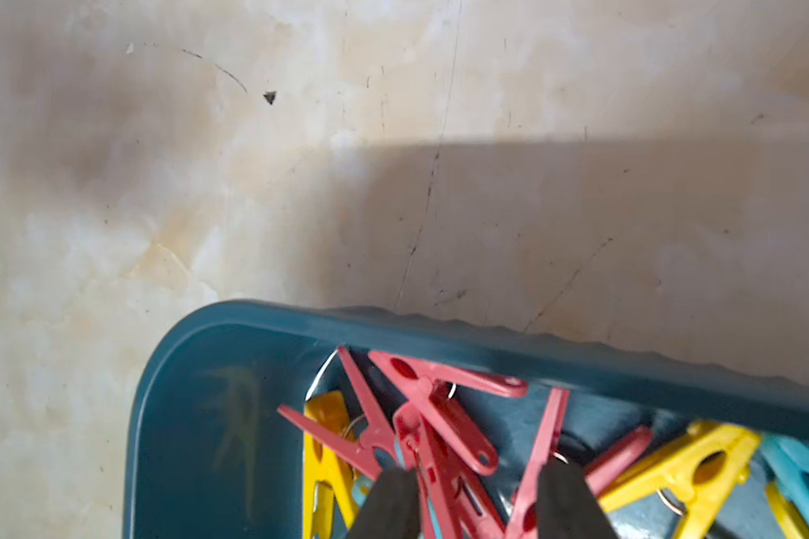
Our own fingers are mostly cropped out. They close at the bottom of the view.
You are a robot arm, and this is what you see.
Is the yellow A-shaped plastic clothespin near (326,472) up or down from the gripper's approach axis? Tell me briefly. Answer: It's down in the gripper's frame.
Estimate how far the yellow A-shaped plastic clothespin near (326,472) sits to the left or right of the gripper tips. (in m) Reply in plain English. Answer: 0.054m to the left to line up with the yellow A-shaped plastic clothespin near (326,472).
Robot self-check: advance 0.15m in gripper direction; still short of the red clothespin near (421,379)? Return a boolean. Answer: False
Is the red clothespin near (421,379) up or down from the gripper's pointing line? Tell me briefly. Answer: Shift down.
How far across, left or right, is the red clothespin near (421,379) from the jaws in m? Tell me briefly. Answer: Estimate: 0.017m to the left.
